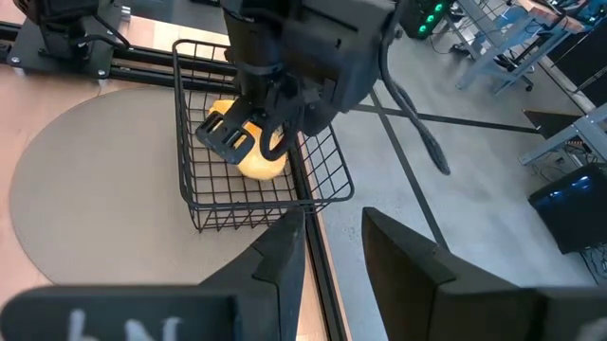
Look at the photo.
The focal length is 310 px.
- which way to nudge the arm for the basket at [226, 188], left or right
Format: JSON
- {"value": "left"}
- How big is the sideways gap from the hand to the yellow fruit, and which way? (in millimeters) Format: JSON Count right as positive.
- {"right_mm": -81}
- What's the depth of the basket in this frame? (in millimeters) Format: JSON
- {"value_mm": 485}
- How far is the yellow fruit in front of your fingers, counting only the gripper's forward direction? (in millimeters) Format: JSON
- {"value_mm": 354}
